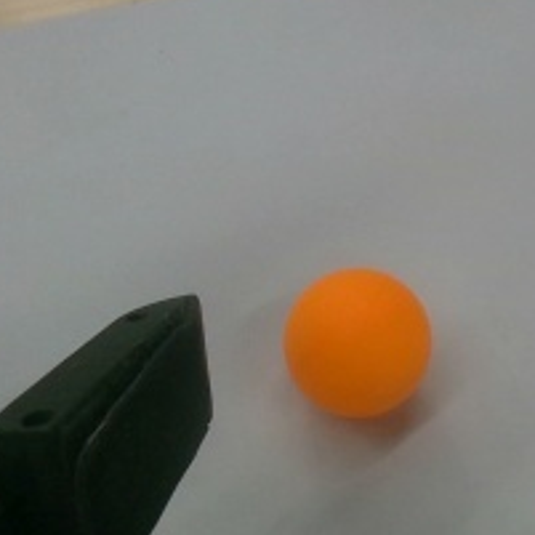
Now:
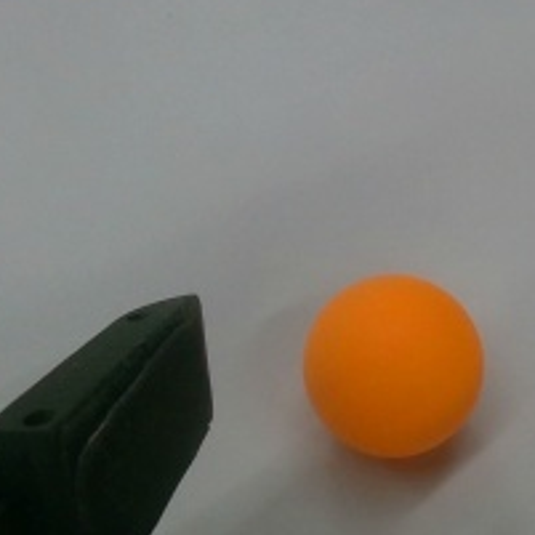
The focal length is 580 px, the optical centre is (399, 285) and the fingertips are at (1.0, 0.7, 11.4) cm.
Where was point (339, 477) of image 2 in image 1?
[313, 439]
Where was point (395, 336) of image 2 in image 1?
[359, 319]
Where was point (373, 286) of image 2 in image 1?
[341, 279]
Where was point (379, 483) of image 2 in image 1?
[345, 439]
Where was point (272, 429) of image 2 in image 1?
[257, 404]
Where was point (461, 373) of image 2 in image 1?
[415, 352]
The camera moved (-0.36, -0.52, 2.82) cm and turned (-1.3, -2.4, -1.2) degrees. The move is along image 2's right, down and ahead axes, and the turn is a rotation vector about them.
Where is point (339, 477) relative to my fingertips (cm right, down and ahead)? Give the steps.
In image 1: (313, 439)
Lens distortion: small
With the camera's turn undone = (313, 439) rotated by (1.3, 2.4, 1.2) degrees = (335, 423)
Shift in y = 423 - 477 = -54 px
Pixels from centre = 423 - 285 = 138 px
Depth = (focal length * move down - pixels from centre * move ahead) / shift = (580 * (-0.52) - 138 * 2.82) / (-54) = (-301.6 - 389.16) / (-54) = -690.76 / (-54) = 12.8 cm
Right of the camera = (x - centre x) * depth / focal length = (339 - 399) * 12.8 / 580 = -1.3 cm
Down from the camera = (y - centre y) * depth / focal length = (477 - 285) * 12.8 / 580 = 4.2 cm
From the fingertips = (right, down, depth) - fingertips = (-1.3, 4.2, 12.8) - (1.0, 0.7, 11.4) = (-2.3, 3.5, 1.4) cm
Between the fingers? no
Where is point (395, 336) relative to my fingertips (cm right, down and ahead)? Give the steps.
In image 1: (359, 319)
Lens distortion: small
With the camera's turn undone = (359, 319) rotated by (1.3, 2.4, 1.2) degrees = (383, 305)
Shift in y = 305 - 336 = -31 px
Pixels from centre = 305 - 285 = 20 px
Depth = (focal length * move down - pixels from centre * move ahead) / shift = (580 * (-0.52) - 20 * 2.82) / (-31) = (-301.6 - 56.4) / (-31) = -358 / (-31) = 11.5 cm
Right of the camera = (x - centre x) * depth / focal length = (395 - 399) * 11.5 / 580 = -0.1 cm
Down from the camera = (y - centre y) * depth / focal length = (336 - 285) * 11.5 / 580 = 1.0 cm
From the fingertips = (right, down, depth) - fingertips = (-0.1, 1.0, 11.5) - (1.0, 0.7, 11.4) = (-1.1, 0.3, 0.1) cm
Between the fingers? yes
